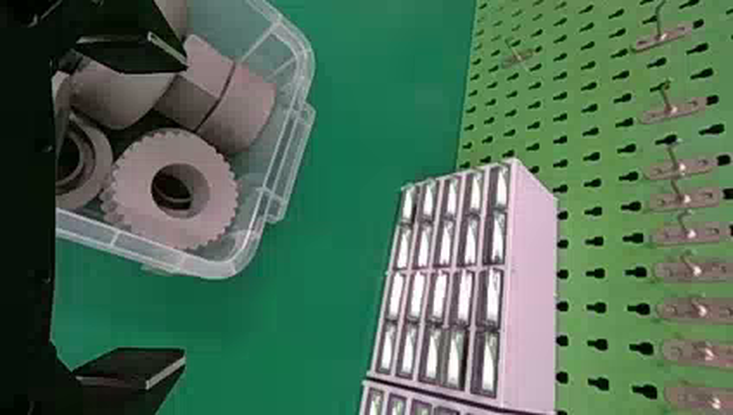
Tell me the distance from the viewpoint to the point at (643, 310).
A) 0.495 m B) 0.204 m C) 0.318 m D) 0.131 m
A
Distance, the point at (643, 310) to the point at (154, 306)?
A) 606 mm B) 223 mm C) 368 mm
A
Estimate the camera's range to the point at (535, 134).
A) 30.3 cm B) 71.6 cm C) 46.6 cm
B
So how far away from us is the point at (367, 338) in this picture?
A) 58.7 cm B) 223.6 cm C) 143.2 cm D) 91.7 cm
A
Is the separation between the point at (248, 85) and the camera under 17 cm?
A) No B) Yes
A
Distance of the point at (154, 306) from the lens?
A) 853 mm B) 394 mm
B
